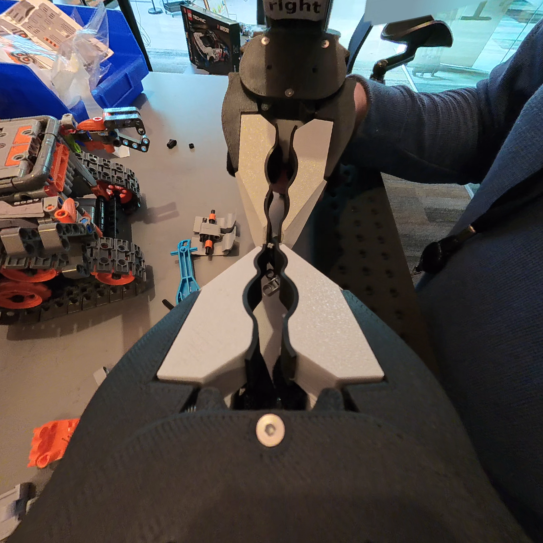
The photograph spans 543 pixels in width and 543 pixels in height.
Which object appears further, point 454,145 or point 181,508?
point 454,145

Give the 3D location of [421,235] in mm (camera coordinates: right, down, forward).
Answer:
(1102, -267, 1679)

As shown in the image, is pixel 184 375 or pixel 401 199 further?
pixel 401 199

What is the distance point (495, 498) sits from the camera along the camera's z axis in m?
0.043

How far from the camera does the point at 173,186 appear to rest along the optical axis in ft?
1.033

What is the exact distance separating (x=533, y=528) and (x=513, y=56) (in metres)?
0.411

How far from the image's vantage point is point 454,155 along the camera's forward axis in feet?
0.846

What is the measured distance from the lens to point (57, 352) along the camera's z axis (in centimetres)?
20.4

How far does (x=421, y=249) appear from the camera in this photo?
1.613 m

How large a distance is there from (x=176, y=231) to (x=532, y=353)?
0.318m

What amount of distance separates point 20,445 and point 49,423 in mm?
23

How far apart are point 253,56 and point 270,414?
0.207 metres

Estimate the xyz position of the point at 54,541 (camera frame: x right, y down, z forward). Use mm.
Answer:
(-34, 43, 37)

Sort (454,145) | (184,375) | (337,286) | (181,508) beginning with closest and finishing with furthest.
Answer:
(181,508) < (184,375) < (337,286) < (454,145)

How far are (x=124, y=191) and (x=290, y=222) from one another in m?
0.235

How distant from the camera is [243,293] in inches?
3.67

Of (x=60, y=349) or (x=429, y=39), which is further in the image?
(x=429, y=39)

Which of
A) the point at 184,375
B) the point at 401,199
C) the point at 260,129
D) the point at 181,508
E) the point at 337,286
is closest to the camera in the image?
the point at 181,508

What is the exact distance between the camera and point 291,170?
7.81 inches

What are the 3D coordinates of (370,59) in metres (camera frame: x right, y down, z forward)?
(1.308, -2.810, 3.027)

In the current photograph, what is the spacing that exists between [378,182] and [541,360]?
236 millimetres

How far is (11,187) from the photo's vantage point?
146 millimetres

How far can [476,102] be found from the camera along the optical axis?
242 mm
